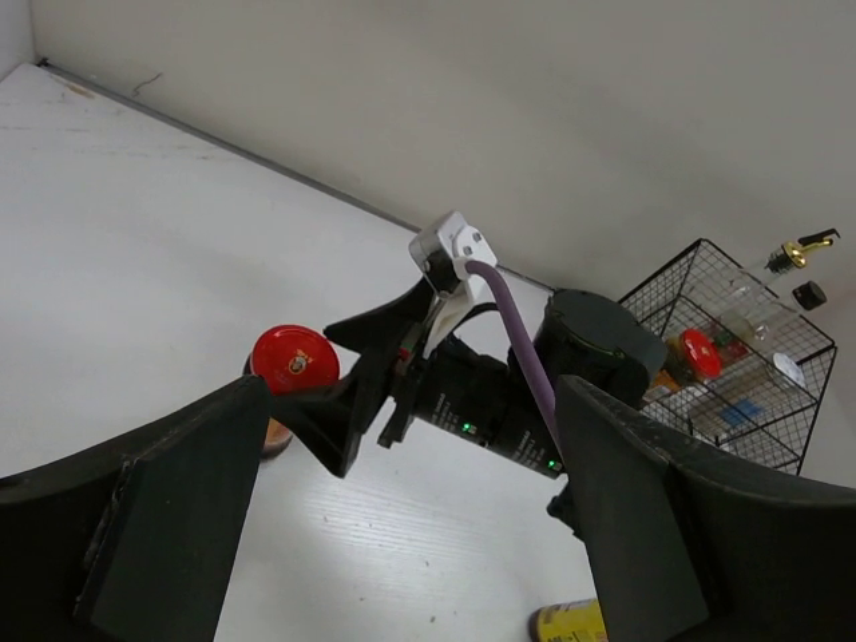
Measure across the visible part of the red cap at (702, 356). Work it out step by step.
Actual span ≈ 6.3 cm
Opposite edges: (688, 329), (713, 378)
Span in pixels = √((713 − 688)² + (378 − 329)²) = 55 px
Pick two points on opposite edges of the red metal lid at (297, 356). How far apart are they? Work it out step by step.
Actual span ≈ 6.3 cm
Opposite edges: (250, 366), (332, 349)
Span in pixels = √((332 − 250)² + (366 − 349)²) = 84 px
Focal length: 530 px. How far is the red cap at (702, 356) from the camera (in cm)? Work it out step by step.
Distance from the camera = focal length × actual span ÷ span in pixels = 530 × 6.3 ÷ 55 = 60.7 cm
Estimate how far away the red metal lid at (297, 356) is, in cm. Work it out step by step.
Distance from the camera = focal length × actual span ÷ span in pixels = 530 × 6.3 ÷ 84 = 39.8 cm
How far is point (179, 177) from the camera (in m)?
0.58
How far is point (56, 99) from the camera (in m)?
0.55
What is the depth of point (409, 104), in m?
0.62
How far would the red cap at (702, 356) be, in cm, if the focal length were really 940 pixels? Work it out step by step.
Distance from the camera = focal length × actual span ÷ span in pixels = 940 × 6.3 ÷ 55 = 107.7 cm
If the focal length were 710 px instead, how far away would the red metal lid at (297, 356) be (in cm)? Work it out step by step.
Distance from the camera = focal length × actual span ÷ span in pixels = 710 × 6.3 ÷ 84 = 53.2 cm
